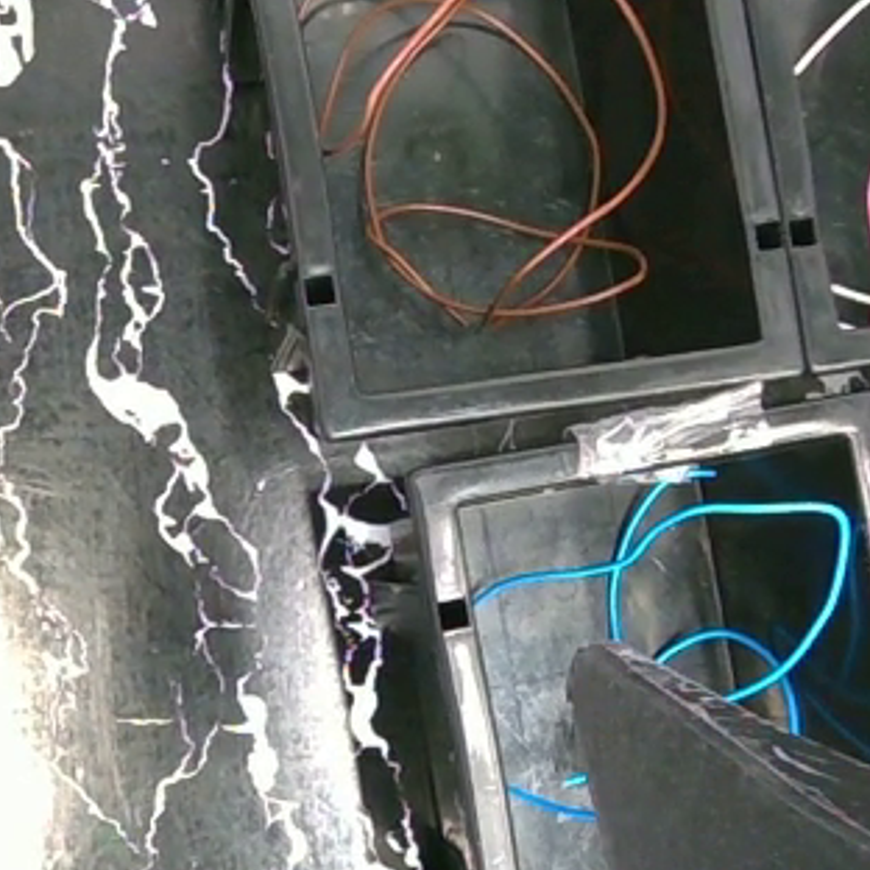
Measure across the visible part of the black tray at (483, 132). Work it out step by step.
Physical size ≈ 11.8 cm
Edge pixels: (280, 157), (750, 75)
Size in pixels = √((750 − 280)² + (157 − 75)²) = 477 px
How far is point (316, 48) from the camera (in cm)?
32.8
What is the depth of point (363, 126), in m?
0.33
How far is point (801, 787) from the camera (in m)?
0.09
